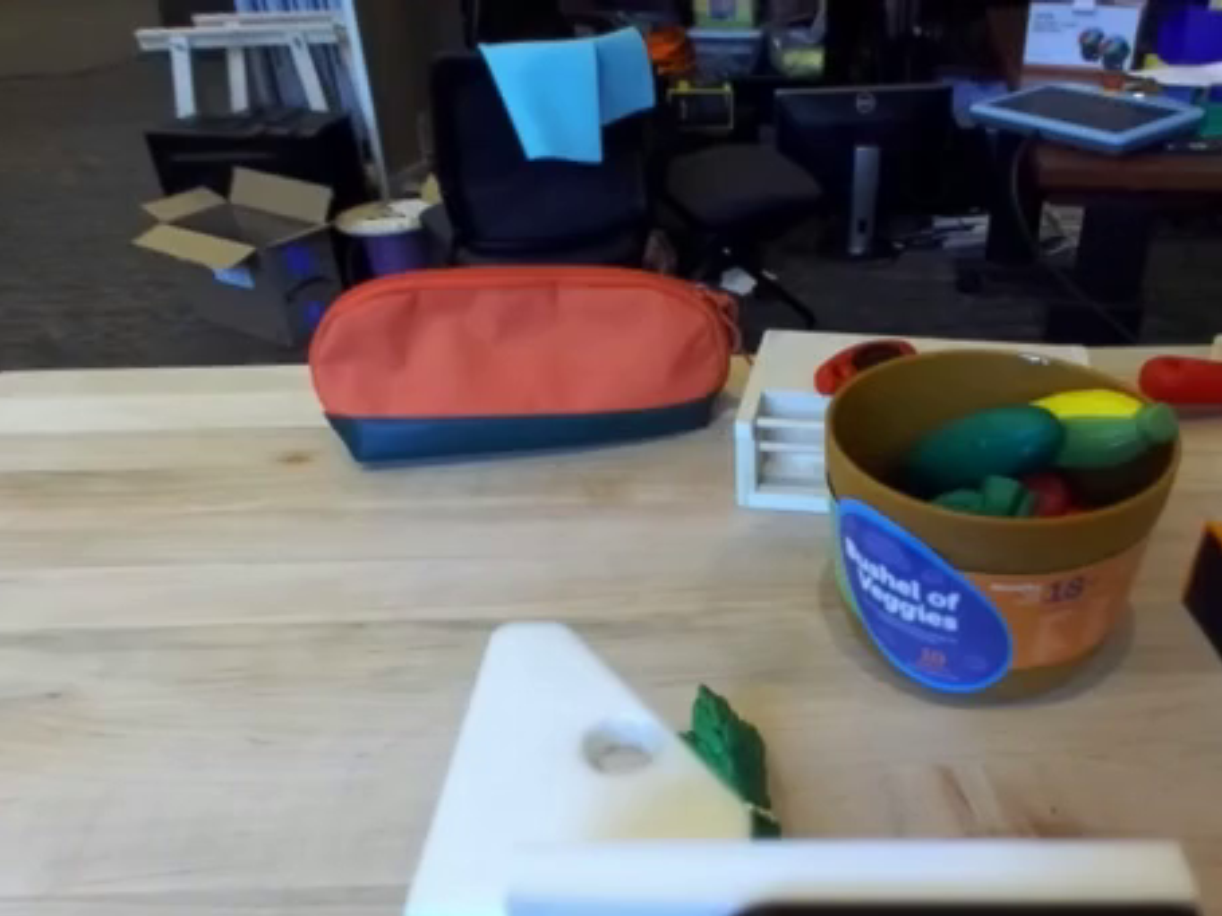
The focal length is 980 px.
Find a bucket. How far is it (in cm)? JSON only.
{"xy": [984, 594], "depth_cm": 36.0}
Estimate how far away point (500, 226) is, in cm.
201.9
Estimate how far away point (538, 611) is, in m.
0.454
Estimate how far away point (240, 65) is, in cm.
326.9
